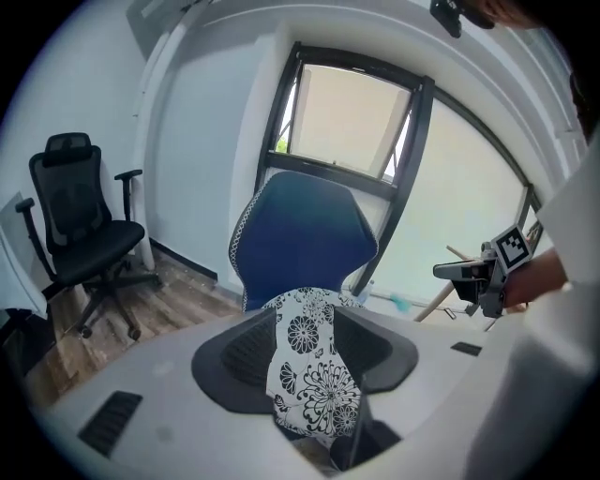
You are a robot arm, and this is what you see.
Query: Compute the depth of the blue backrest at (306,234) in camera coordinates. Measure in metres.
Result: The depth is 0.380 metres.
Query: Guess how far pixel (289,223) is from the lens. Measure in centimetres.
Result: I'd estimate 35.1 centimetres.
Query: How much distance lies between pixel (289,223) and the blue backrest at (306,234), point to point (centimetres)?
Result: Estimated: 5.9 centimetres.
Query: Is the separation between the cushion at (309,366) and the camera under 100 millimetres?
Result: no
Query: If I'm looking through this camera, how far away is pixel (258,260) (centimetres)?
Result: Roughly 34.2 centimetres.
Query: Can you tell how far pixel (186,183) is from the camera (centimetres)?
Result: Depth: 66.5 centimetres.
